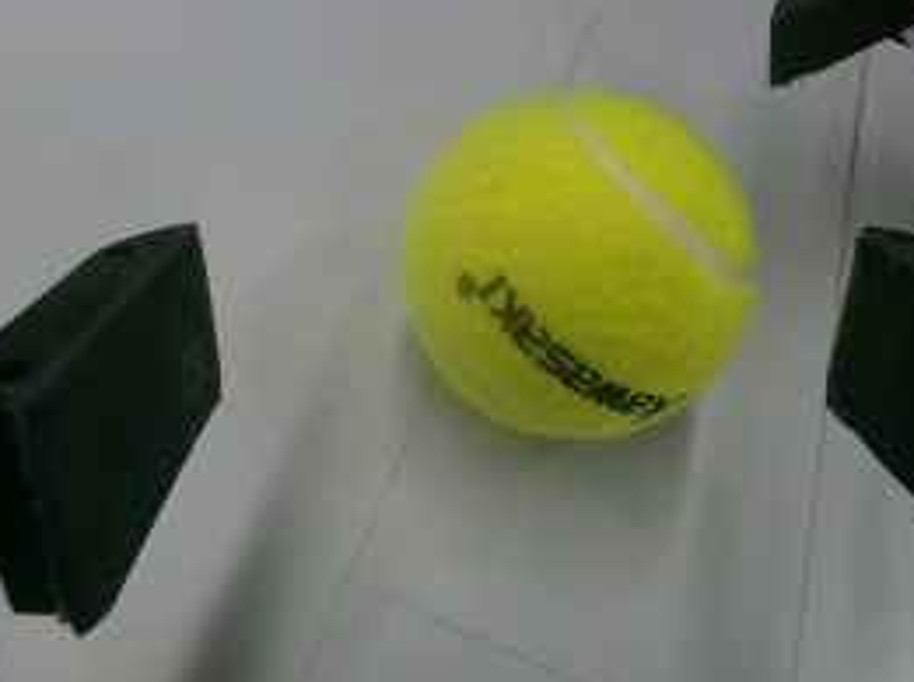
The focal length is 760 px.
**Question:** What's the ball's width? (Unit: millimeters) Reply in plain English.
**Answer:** roughly 61 mm

